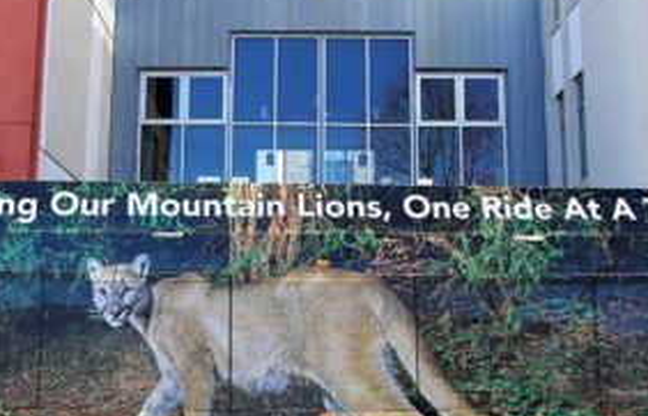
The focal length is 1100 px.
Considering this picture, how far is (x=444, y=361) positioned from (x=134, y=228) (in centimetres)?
254

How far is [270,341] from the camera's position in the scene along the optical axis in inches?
328

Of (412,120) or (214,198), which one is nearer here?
(214,198)

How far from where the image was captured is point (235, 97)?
22727mm

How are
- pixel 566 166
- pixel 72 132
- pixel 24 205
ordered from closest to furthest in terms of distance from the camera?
pixel 24 205 < pixel 72 132 < pixel 566 166

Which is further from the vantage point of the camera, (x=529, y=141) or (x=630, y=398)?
(x=529, y=141)

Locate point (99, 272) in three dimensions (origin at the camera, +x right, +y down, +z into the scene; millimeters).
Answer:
(-1680, 480, 8217)

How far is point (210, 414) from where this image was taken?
8.14 metres

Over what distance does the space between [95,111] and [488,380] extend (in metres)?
13.8

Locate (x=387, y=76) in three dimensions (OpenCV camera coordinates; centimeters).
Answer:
(130, -274, 2304)

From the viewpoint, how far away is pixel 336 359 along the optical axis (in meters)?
8.36

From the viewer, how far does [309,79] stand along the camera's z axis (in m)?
22.9

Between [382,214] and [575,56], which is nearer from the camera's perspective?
[382,214]

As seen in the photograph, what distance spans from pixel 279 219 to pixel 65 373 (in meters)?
1.96

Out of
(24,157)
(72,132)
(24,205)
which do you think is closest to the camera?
(24,205)

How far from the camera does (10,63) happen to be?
51.8ft

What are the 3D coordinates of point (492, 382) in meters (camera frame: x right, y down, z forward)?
(1.25, 1.29, 8.46)

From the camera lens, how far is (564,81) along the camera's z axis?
863 inches

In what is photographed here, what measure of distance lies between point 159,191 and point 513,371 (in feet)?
9.80

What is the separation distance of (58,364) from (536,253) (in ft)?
12.1

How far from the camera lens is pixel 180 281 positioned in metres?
8.29

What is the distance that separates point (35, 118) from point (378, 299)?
899cm

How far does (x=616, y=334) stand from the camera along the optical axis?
28.3 feet
